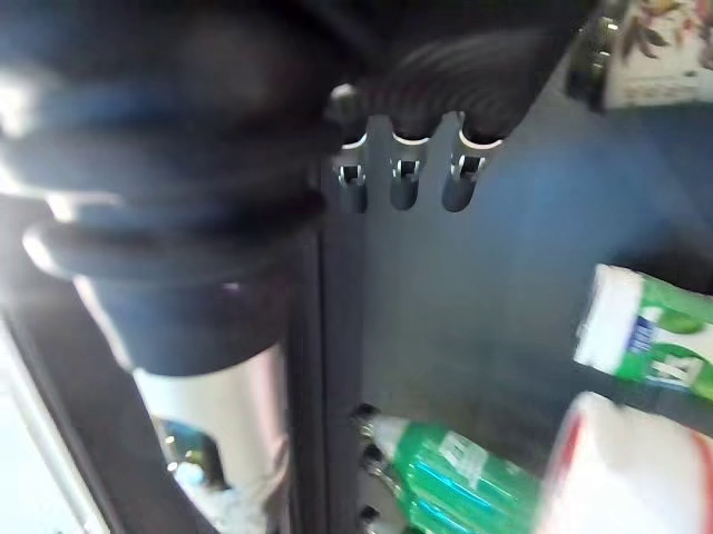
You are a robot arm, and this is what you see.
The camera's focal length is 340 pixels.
If I'm looking through this camera, how far away is the spot at pixel (160, 119)? Use centimeters.
4.5 cm, roughly.
What's the distance to the spot at pixel (138, 296) from the camera position? Use centimeters.
Approximately 6.0 cm.
please estimate depth for the spot at pixel (331, 104)
Use centimeters.
It's about 6.1 cm away.
Estimate how far from the lens the spot at pixel (267, 297) is. Use centimeters.
The camera is 6.9 cm from the spot at pixel (267, 297).
